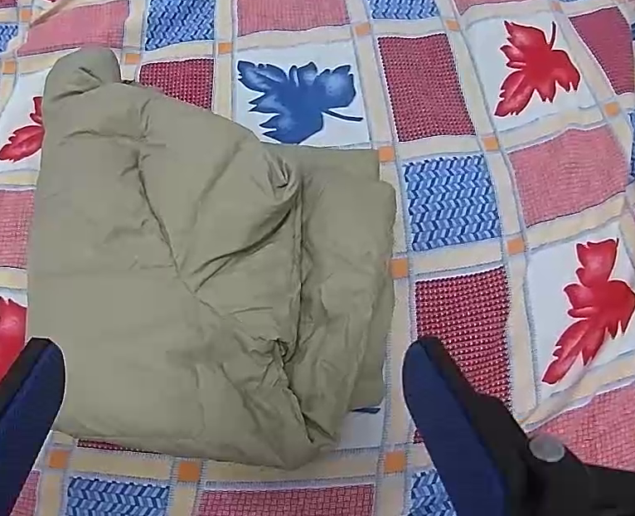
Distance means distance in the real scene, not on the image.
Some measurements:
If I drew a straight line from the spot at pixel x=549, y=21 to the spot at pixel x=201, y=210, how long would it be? Looks like 527 millimetres.
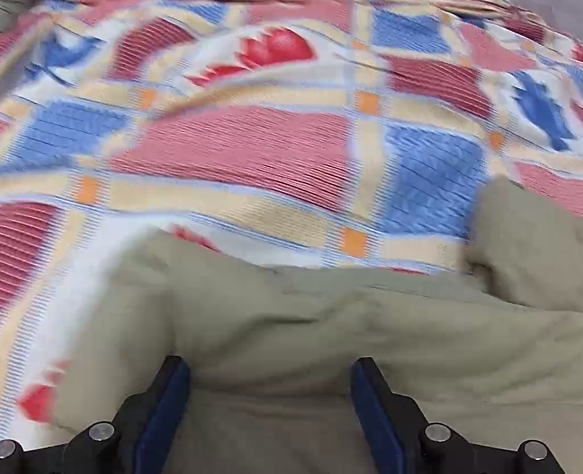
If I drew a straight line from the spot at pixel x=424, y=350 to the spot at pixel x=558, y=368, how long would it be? Looks like 64 millimetres.
